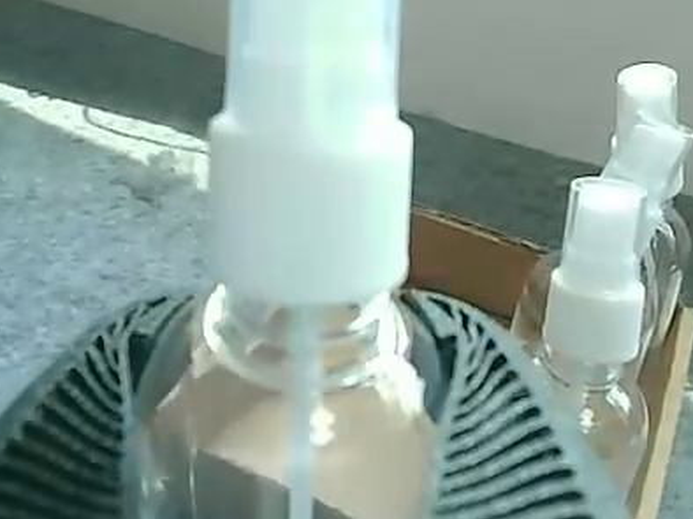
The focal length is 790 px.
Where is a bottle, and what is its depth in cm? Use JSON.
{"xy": [593, 312], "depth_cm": 18.8}
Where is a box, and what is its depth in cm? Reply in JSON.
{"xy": [463, 259], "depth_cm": 36.7}
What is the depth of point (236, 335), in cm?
9.4
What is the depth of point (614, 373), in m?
0.197
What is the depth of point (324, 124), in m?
0.085
